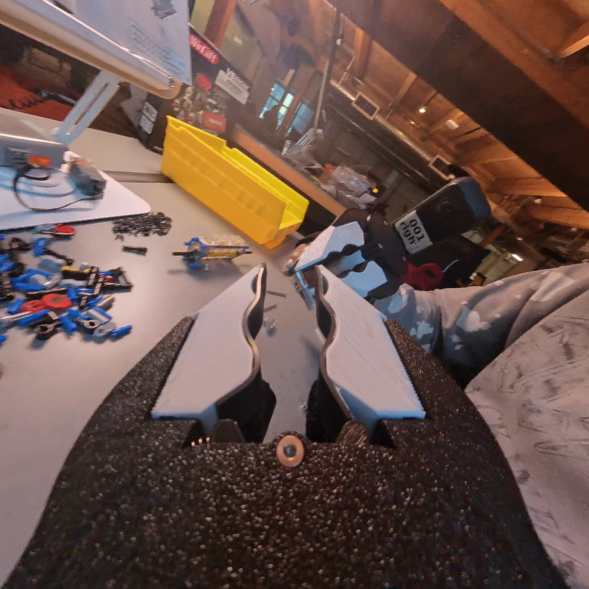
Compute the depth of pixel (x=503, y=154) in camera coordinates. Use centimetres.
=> about 460.5 cm
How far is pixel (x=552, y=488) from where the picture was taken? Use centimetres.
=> about 21.1 cm
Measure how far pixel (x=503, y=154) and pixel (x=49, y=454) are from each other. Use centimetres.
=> about 659.4 cm
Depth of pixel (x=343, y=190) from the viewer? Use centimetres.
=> about 78.7 cm
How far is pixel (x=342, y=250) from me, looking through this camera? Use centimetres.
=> about 21.1 cm
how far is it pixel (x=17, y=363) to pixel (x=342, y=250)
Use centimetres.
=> about 23.3 cm
